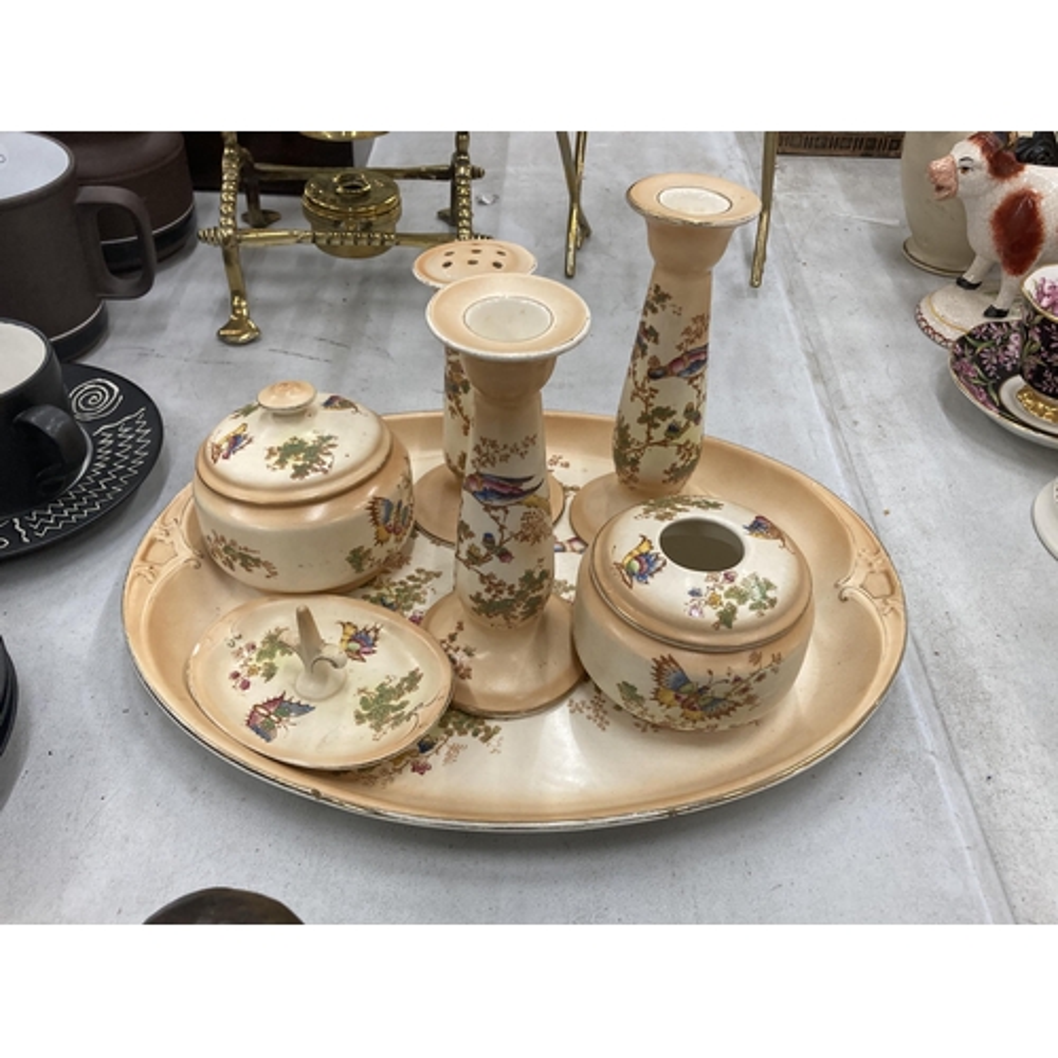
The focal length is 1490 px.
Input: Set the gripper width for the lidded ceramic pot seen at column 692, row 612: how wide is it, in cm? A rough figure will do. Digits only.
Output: 9
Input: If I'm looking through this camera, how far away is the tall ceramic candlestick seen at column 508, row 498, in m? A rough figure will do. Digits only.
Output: 0.56
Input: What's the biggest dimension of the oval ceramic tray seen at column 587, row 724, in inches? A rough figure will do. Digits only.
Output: 12
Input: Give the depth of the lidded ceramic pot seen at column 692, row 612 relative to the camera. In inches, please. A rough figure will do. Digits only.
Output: 21
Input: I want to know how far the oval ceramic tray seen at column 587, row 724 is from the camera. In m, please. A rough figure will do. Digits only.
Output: 0.59
